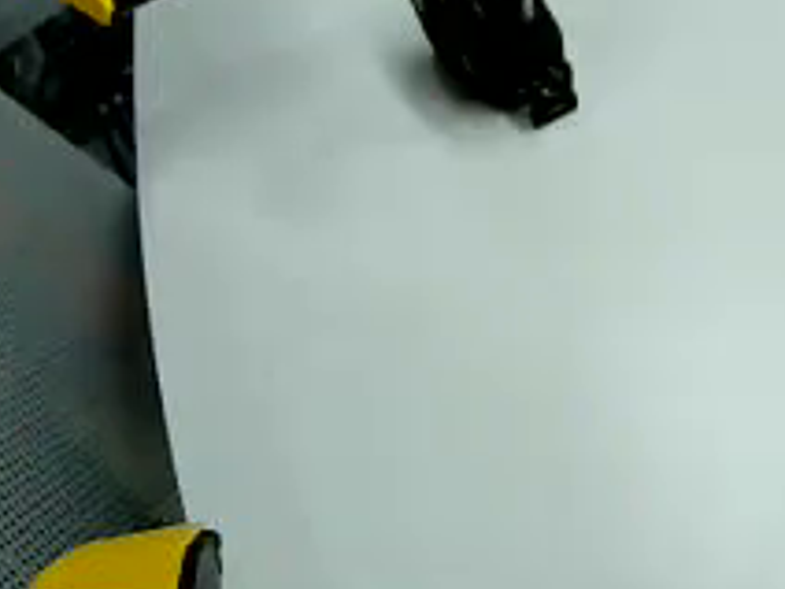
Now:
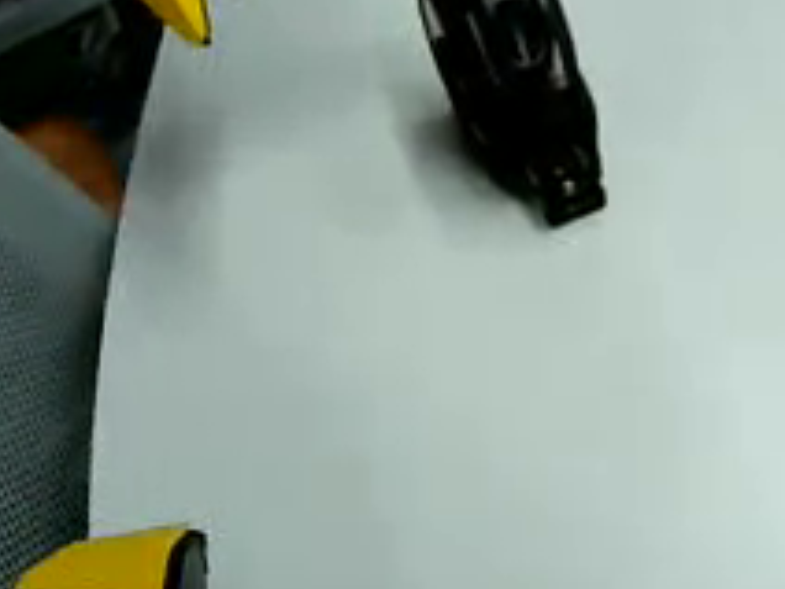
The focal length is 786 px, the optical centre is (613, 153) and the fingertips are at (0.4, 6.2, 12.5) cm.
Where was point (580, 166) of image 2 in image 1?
[555, 79]
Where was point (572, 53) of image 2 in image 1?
out of view
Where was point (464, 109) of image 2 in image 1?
[448, 47]
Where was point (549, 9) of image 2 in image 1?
out of view
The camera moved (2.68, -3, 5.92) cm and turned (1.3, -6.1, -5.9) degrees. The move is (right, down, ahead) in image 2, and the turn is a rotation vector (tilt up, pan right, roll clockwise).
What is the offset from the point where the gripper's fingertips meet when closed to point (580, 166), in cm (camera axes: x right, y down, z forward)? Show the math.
Match in image 1: (555, 79)
Lens distortion: small
With the camera's turn undone = (555, 79) rotated by (-1.3, 6.1, 5.9) degrees = (646, 96)
Disparity in y = 96 - 166 = -70 px
Pixels from centre = 96 - 153 = -57 px
Depth = (focal length * move down - pixels from centre * move ahead) / disparity = (786 * (-3) - (-57) * 5.92) / (-70) = (-2358 - (-337.44)) / (-70) = -2020.56 / (-70) = 28.9 cm
Right of the camera = (x - centre x) * depth / focal length = (580 - 613) * 28.9 / 786 = -1.2 cm
Down from the camera = (y - centre y) * depth / focal length = (166 - 153) * 28.9 / 786 = 0.5 cm
From the fingertips = (right, down, depth) - fingertips = (-1.2, 0.5, 28.9) - (0.4, 6.2, 12.5) = (-1.6, -5.7, 16.4) cm
Is that point where the fingertips would close? no
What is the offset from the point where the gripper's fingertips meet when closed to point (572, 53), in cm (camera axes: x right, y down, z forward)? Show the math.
Match in image 1: out of view, so can't triangulate
Depth by eye: about 29.1 cm
Right of the camera = (x - centre x) * depth / focal length = (572 - 613) * 29.1 / 786 = -1.5 cm
Down from the camera = (y - centre y) * depth / focal length = (53 - 153) * 29.1 / 786 = -3.7 cm
From the fingertips = (right, down, depth) - fingertips = (-1.5, -3.7, 29.1) - (0.4, 6.2, 12.5) = (-1.9, -9.9, 16.6) cm
Is that point where the fingertips would close? no
